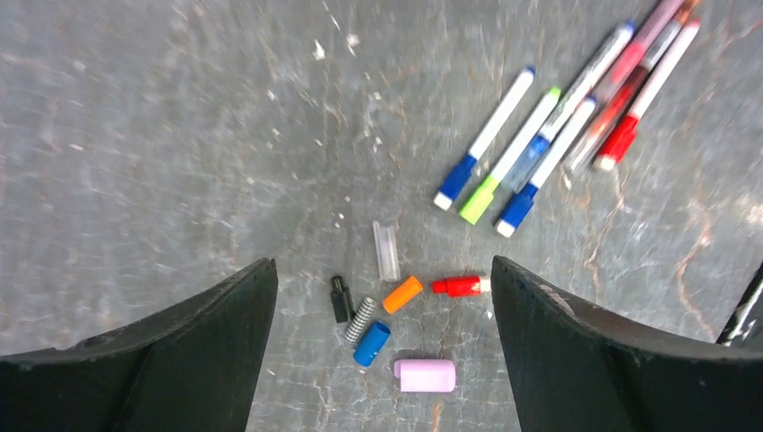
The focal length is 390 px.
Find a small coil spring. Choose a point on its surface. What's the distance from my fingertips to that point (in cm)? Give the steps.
Where the fingertips would meet: pixel (382, 265), depth ≈ 14.9 cm
Small coil spring: pixel (360, 317), depth ≈ 28.5 cm
Ahead = object depth − fingertip depth = 28.5 − 14.9 = 13.6 cm
Right of the fingertips ≈ -1.8 cm
Down from the fingertips ≈ 5.5 cm
Distance = √(ahead² + right² + down²) = √(13.6² + (-1.8)² + 5.5²) = 14.8 cm
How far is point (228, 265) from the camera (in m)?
0.296
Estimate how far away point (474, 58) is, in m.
0.269
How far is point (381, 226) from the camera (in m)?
0.283
